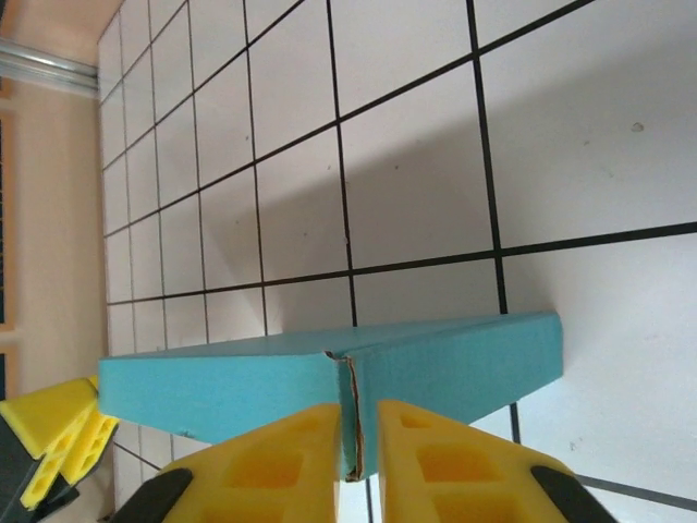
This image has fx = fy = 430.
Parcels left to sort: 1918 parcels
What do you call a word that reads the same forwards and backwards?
A palindrome
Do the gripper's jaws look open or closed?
Nearly closed
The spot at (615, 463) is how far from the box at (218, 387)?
about 158 mm
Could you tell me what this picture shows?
Yellow gripper fingers are at the corner of a turquoise cardboard object, in front of a white tiled surface with dark grout lines, with another yellow and black gripper at the left.
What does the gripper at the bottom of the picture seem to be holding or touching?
It appears to be gripping the corner of a turquoise cardboard object.
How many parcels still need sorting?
1918 parcels
